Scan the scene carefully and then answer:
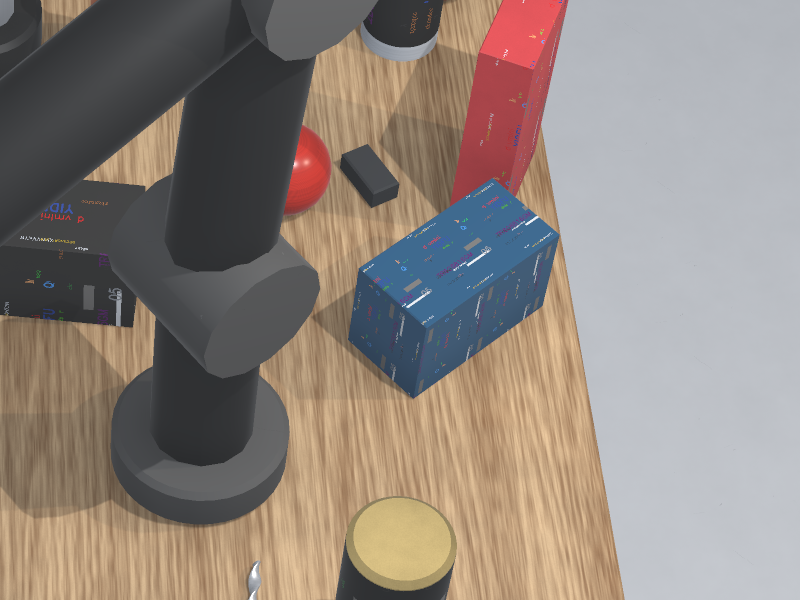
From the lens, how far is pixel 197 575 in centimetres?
167.9

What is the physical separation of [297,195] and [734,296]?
1.32m

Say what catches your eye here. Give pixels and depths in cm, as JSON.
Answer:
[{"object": "box", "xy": [509, 95], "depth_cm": 176.5}]

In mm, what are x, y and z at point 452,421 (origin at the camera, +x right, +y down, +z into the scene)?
(35, 81, 1775)

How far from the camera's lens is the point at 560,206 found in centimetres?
312.3

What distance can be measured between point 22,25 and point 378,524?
1.763 feet

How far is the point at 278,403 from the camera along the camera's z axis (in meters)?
1.73

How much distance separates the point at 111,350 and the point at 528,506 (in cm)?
29.8

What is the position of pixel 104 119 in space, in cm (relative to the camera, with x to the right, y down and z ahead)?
(-15.0, -9.2, 135.1)

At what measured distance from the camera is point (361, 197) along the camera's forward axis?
1888mm

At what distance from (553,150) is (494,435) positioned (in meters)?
1.44

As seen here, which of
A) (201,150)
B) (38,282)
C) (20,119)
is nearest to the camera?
(20,119)

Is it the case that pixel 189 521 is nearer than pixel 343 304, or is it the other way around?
pixel 189 521

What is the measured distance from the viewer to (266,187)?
4.900ft

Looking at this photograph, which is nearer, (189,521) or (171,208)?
(171,208)

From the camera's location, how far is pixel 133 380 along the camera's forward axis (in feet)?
5.67

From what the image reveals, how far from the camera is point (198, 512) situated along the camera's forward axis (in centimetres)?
168.7

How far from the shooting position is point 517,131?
1.79 meters
